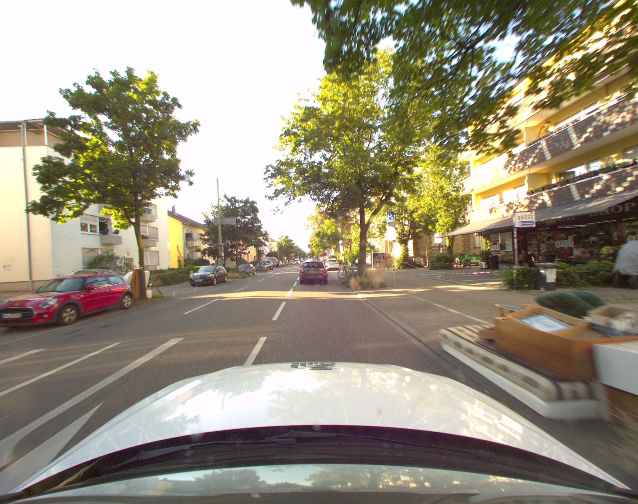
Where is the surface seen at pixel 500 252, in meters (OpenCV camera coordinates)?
(14.58, 0.06, 22.83)

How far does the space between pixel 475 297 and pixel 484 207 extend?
1691 cm

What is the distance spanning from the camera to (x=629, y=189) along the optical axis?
11416 millimetres

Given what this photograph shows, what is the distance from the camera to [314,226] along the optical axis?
224 ft

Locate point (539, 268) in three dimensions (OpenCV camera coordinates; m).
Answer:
(7.47, 0.55, 9.66)

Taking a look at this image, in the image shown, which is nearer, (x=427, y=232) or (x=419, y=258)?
(x=419, y=258)

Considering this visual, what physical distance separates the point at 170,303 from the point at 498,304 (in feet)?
37.8

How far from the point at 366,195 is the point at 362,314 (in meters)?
9.32

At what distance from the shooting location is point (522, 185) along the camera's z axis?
1892cm

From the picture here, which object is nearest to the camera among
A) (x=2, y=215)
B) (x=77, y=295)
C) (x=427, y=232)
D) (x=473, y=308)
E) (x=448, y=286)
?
(x=473, y=308)

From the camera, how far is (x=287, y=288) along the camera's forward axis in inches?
571

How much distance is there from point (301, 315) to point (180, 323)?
10.4 ft

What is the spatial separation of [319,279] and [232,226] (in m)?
14.3

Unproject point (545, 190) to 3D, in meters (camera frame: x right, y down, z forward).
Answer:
(13.17, -3.53, 16.70)

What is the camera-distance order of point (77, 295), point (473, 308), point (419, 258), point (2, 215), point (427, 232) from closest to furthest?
point (473, 308), point (77, 295), point (2, 215), point (419, 258), point (427, 232)

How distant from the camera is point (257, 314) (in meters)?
7.59

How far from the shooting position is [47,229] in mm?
19123

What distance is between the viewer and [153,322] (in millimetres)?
7353

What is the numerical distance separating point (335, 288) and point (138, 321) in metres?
8.80

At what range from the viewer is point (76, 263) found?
21094mm

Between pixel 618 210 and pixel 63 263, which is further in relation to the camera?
pixel 63 263

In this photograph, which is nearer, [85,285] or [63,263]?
[85,285]

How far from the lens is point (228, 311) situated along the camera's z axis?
814 cm
